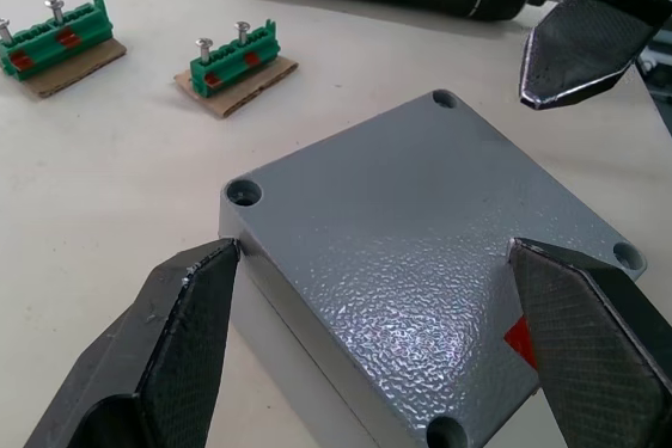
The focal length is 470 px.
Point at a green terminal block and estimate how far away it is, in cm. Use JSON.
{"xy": [228, 62], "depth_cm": 19.5}
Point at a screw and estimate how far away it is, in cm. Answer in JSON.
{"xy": [54, 2], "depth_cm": 18.2}
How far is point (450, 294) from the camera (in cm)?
10.0
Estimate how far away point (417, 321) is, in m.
0.095
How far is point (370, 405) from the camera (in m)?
0.093
